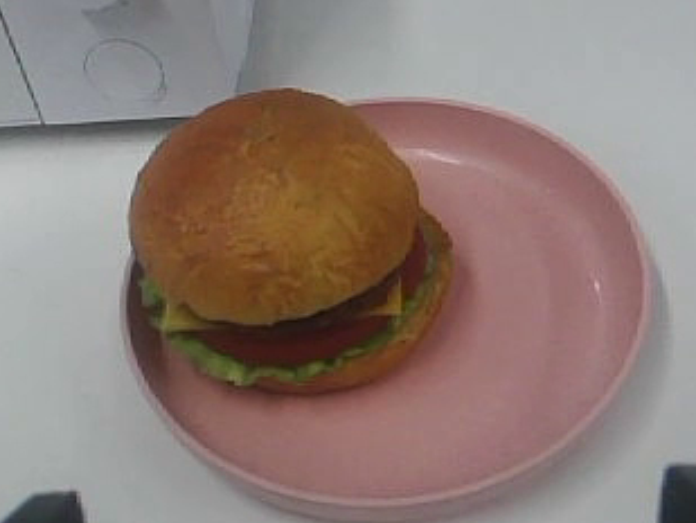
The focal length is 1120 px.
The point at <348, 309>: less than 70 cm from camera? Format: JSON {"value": true}
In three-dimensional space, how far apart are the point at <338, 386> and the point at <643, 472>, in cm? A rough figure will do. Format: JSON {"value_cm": 9}
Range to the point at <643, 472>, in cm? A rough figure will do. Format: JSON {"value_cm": 31}
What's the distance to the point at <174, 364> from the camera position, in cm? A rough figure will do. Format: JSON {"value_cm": 34}
